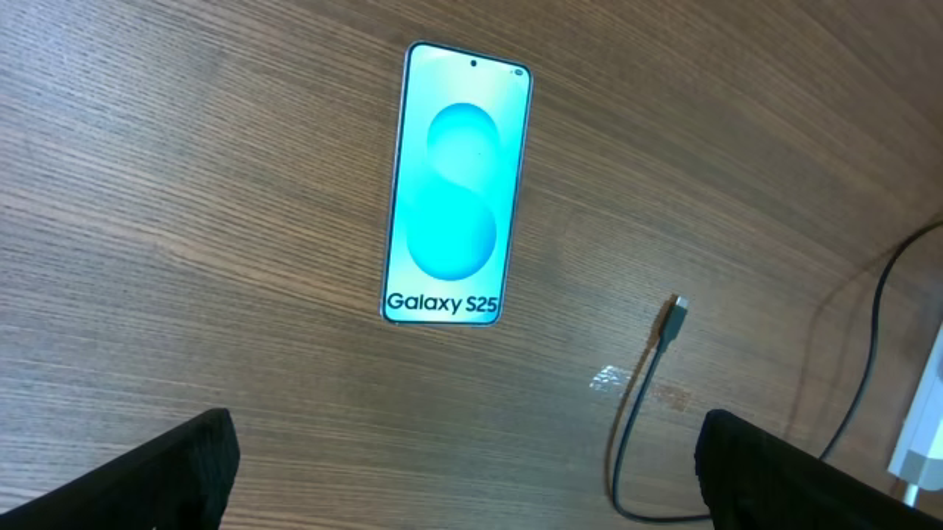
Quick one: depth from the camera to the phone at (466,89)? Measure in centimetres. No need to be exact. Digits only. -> 25
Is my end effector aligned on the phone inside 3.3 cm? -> Nope.
